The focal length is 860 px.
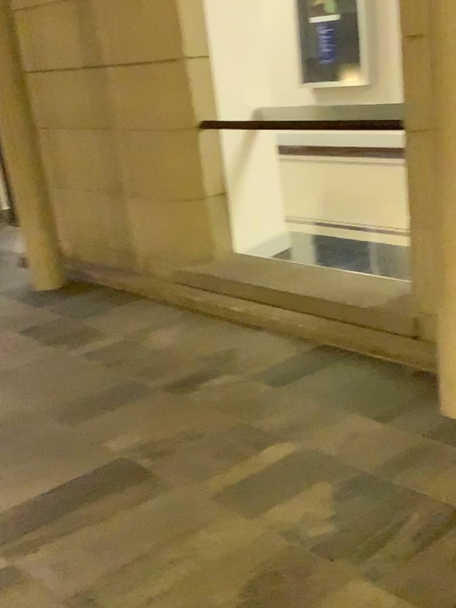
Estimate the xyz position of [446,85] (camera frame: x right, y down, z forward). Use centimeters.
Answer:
(70, -70, 276)

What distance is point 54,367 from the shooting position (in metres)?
4.18

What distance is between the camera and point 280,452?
3.04 metres

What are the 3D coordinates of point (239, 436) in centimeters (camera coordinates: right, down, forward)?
(5, 50, 321)

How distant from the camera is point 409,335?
12.6ft

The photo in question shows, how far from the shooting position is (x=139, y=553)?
2.52 m

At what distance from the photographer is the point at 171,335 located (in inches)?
175

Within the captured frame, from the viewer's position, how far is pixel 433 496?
103 inches

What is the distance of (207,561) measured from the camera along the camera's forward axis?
8.00 ft

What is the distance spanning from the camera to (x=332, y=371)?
373 cm

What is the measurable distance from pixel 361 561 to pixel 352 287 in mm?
2197

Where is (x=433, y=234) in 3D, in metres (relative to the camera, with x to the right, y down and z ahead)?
(0.75, -0.25, 3.11)

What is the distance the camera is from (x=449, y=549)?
2338 mm
